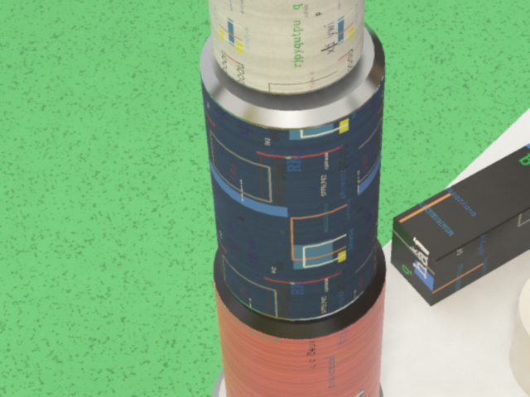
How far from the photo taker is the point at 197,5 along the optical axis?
1966 millimetres

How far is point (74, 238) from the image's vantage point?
1.684 meters

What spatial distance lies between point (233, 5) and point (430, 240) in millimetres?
301

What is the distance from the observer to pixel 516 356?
2.205 ft

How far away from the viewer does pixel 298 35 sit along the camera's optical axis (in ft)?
1.388

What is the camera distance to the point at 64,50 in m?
1.912

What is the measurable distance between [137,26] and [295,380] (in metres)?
1.434

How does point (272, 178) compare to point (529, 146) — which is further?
point (529, 146)

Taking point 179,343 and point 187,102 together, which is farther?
point 187,102

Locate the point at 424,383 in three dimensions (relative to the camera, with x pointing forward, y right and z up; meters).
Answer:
(0.684, 0.083, -0.097)

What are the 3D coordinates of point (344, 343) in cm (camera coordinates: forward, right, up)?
(54.7, 3.3, -6.1)

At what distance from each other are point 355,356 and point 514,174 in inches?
8.03

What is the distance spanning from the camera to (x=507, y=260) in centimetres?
73.0

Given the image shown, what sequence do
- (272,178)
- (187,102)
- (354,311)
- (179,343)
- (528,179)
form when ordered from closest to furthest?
(272,178) < (354,311) < (528,179) < (179,343) < (187,102)

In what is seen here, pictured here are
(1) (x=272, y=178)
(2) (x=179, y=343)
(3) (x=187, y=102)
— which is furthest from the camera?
(3) (x=187, y=102)

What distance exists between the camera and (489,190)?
28.07 inches

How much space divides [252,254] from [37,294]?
1.160 metres

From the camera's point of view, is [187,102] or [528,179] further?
[187,102]

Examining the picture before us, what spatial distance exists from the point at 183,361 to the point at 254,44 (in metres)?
1.158

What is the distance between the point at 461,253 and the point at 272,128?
0.273 meters

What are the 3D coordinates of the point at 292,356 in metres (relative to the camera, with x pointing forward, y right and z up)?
(0.546, 0.012, -0.066)

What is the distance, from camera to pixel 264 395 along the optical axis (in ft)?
1.893

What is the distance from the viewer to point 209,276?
1.637 m
